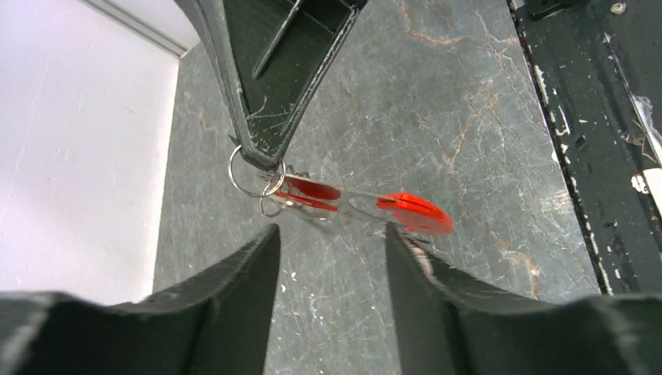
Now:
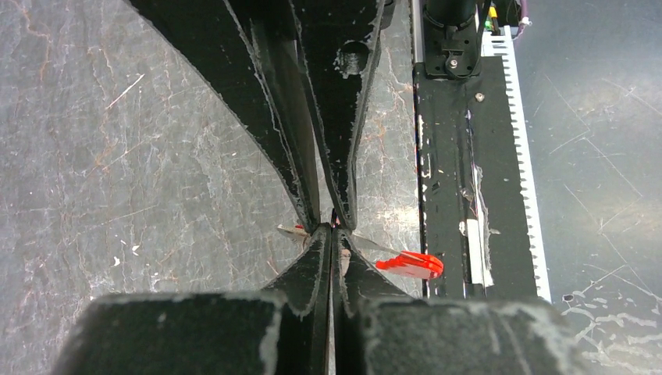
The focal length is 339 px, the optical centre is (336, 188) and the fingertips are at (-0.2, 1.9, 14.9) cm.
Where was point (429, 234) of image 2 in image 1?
[587, 203]
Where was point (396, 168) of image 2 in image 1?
[520, 136]
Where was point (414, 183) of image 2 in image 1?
[549, 146]
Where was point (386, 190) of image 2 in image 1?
[514, 164]
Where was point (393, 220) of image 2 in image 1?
[532, 196]
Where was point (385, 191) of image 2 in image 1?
[512, 166]
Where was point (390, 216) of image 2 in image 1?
[526, 192]
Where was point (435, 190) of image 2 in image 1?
[580, 146]
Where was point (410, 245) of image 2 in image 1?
[562, 222]
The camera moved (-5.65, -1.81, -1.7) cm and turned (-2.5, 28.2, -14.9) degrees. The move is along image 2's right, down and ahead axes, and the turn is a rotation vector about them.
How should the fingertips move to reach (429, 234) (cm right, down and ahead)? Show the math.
In image 1: (587, 203)
Lens distortion: small
With the camera's turn undone = (587, 203) rotated by (2.5, -28.2, 14.9) degrees = (379, 219)
Disparity in x = 379 − 429 = -50 px
Pixels from centre = 379 − 336 = 43 px
Depth = (focal length × move right − pixels from centre × move ahead) / disparity = (339 × (-5.65) − 43 × (-1.7)) / (-50) = (-1915.35 − (-73.1)) / (-50) = -1842.25 / (-50) = 36.8 cm
Right of the camera = (x − centre x) × depth / focal length = (429 − 336) × 36.8 / 339 = 10.1 cm
Down from the camera = (y − centre y) × depth / focal length = (234 − 188) × 36.8 / 339 = 5.0 cm
Offset = (right, down, depth) − fingertips = (10.1, 5.0, 36.8) − (-0.2, 1.9, 14.9) = (10.3, 3.1, 21.9) cm
Would the fingertips close on that exact spot? no
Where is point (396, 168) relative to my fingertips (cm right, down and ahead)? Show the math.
In image 1: (520, 136)
Lens distortion: small
With the camera's turn undone = (520, 136) rotated by (2.5, -28.2, 14.9) degrees = (348, 151)
Disparity in x = 348 − 396 = -48 px
Pixels from centre = 348 − 336 = 12 px
Depth = (focal length × move right − pixels from centre × move ahead) / disparity = (339 × (-5.65) − 12 × (-1.7)) / (-48) = (-1915.35 − (-20.4)) / (-48) = -1894.95 / (-48) = 39.5 cm
Right of the camera = (x − centre x) × depth / focal length = (396 − 336) × 39.5 / 339 = 7.0 cm
Down from the camera = (y − centre y) × depth / focal length = (168 − 188) × 39.5 / 339 = -2.3 cm
Offset = (right, down, depth) − fingertips = (7.0, -2.3, 39.5) − (-0.2, 1.9, 14.9) = (7.2, -4.2, 24.6) cm
Would the fingertips close on that exact spot? no
